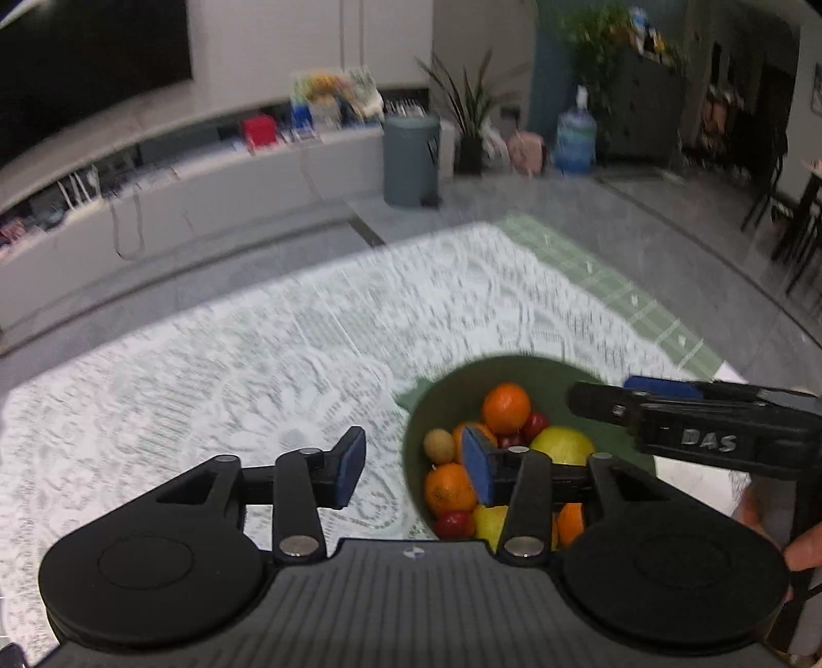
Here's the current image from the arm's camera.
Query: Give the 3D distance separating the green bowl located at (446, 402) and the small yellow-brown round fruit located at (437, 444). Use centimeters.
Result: 3.6 centimeters
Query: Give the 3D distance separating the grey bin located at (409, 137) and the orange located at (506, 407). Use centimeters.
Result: 142.4 centimeters
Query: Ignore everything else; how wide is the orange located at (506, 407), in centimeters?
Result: 4.3 centimeters
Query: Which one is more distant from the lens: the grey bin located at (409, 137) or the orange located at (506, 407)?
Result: the grey bin
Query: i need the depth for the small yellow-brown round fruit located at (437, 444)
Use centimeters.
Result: 29.4 centimeters
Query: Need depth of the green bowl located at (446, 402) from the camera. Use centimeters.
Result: 31.0 centimeters
